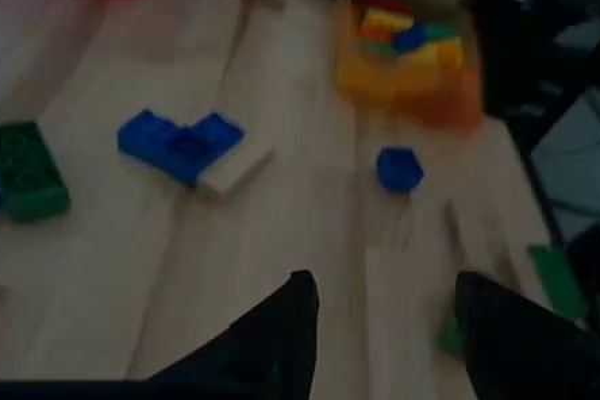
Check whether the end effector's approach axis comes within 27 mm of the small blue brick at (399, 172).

nope

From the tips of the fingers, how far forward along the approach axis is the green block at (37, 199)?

about 146 mm

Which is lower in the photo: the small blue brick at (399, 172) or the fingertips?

the fingertips

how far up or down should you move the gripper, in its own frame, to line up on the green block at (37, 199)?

21 mm down

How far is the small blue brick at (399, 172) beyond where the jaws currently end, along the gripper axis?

about 275 mm

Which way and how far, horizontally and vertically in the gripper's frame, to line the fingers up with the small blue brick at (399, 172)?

31 mm right and 36 mm down

